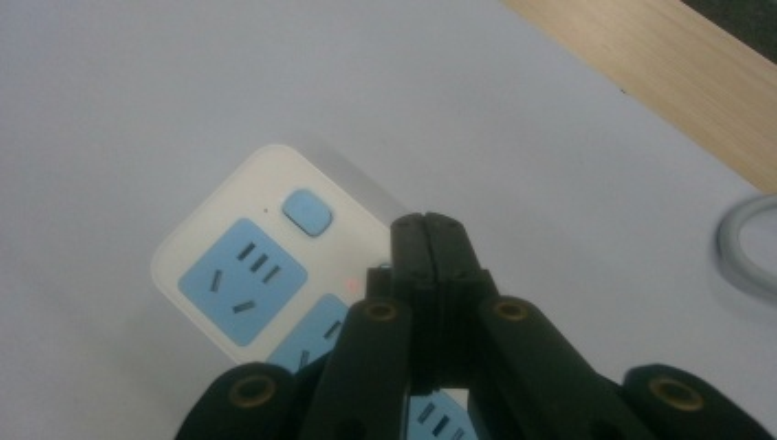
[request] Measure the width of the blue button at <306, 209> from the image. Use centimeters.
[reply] 1.2 cm
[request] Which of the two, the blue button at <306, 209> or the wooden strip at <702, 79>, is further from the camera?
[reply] the wooden strip
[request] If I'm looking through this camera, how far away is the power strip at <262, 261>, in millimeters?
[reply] 143 mm
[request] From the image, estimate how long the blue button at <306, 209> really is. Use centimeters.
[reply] 1.8 cm
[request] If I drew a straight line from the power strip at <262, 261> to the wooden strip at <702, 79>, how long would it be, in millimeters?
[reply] 266 mm
